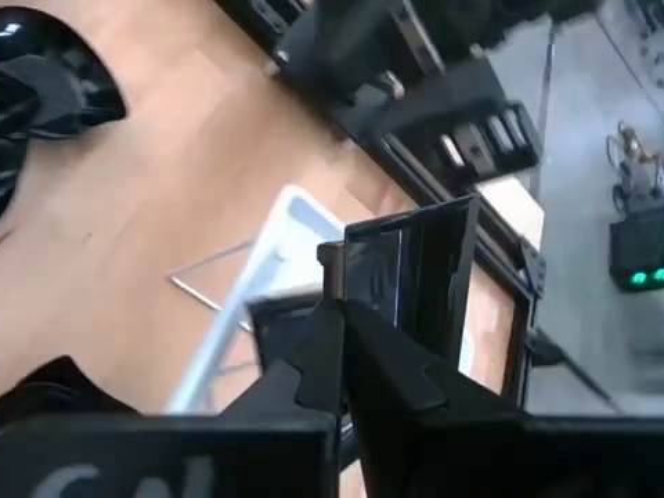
Would you say the spot at (607, 162) sits under 8 metres away from the camera?

Yes

Can you tell how far the glossy black mini plate at (411, 270) is from the camera? A rough figure will do.

Approximately 0.13 metres.

Is it the case that the spot at (21, 317) lies farther from the camera than the spot at (123, 159)?

No

Work out how far the spot at (141, 392) is from the camera's viewpoint. A rough figure will do.

It's 0.28 metres away.

How far away from the viewer does the spot at (198, 267) sit? A rough figure will do.

I'd estimate 0.32 metres.

Report the depth value at the spot at (356, 158). A rough figure will do.

The camera is 0.47 metres from the spot at (356, 158).

Report the depth value at the spot at (184, 252). A rough figure will do.

Estimated at 0.32 metres.

The spot at (356, 158) and the glossy black mini plate at (411, 270): distance? A rough figure will do.

Best guess: 0.35 metres.

